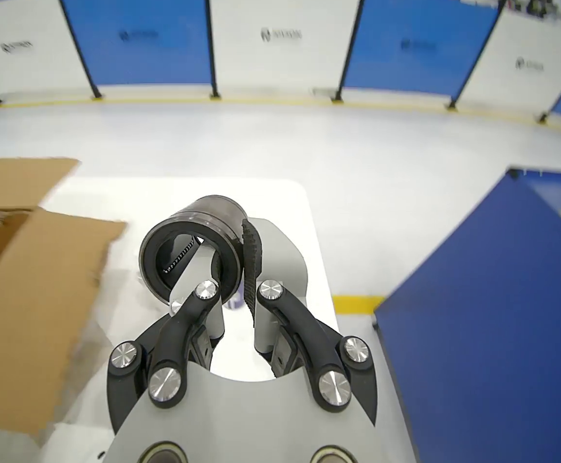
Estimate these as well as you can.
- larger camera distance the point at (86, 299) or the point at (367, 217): The point at (367, 217)
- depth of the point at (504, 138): 8.2 feet
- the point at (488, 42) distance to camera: 8.0 feet
